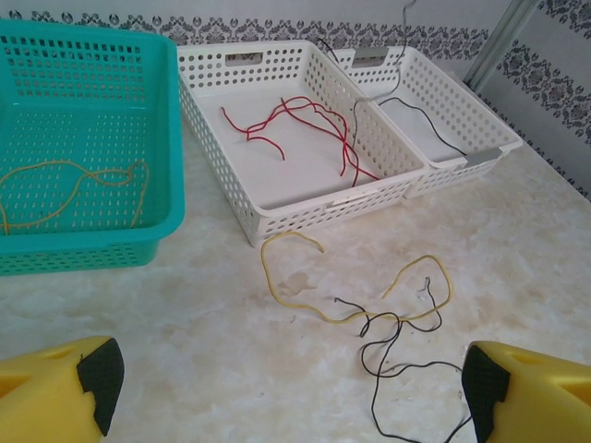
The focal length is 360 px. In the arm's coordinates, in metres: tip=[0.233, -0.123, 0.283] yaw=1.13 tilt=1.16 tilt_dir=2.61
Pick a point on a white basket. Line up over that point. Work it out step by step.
White basket: at (275, 196)
Spot straight below the gripper: below the picture
Gap right in the picture ≈ 0.034 m
Gap up in the picture ≈ 0.315 m
Picture right, in the arm's axes = (cos(yaw), sin(yaw)) = (cos(1.13), sin(1.13)) = (0.427, 0.904)
Picture up, in the arm's axes = (-sin(yaw), cos(yaw)) = (-0.904, 0.427)
Move = gap right × picture right + gap up × picture up = 0.034 × (0.427, 0.904) + 0.315 × (-0.904, 0.427) = (-0.270, 0.165) m
New position = tip + move = (0.233, -0.123) + (-0.270, 0.165) = (-0.037, 0.042) m
Distance to move = √((-0.270)² + 0.165²) = 0.316 m
Lined up already (within 0.02 m)? 0.316 ≥ 0.02, so no
